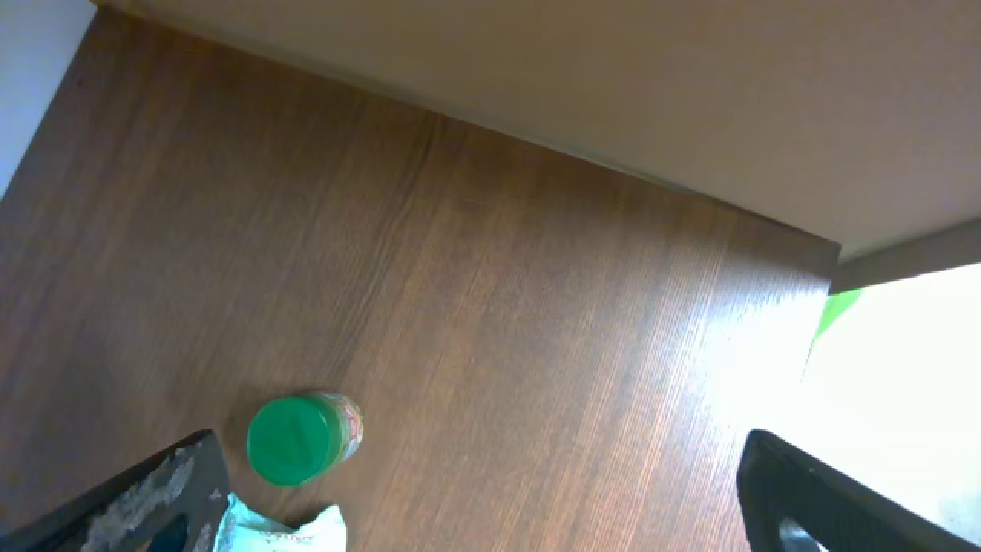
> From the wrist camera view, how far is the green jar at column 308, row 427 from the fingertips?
31.8 centimetres.
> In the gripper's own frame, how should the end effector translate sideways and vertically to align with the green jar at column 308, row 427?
Left: 13.5 centimetres; down: 18.8 centimetres.
